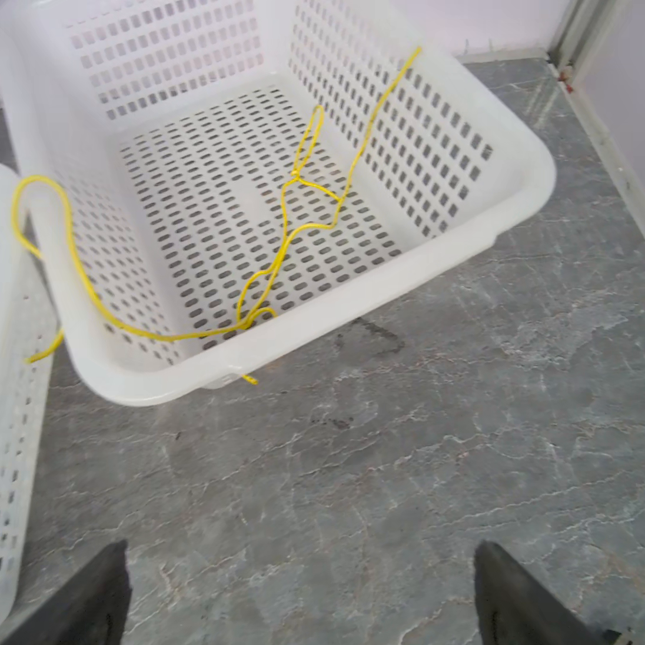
the back white basket seen at 162,96 depth along approach from the gripper tips ... 39 centimeters
lateral correction for the back white basket seen at 162,96 ... left
up/down move to align with the back white basket seen at 162,96 (tool frame) ... 11 centimeters up
